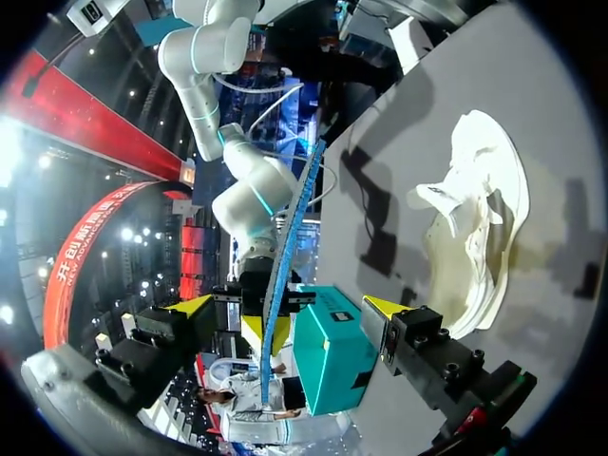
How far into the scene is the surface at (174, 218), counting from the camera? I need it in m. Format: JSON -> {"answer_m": 5.2}
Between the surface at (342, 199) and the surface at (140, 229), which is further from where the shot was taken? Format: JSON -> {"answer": "surface at (140, 229)"}
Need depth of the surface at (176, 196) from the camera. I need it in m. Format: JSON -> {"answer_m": 5.1}
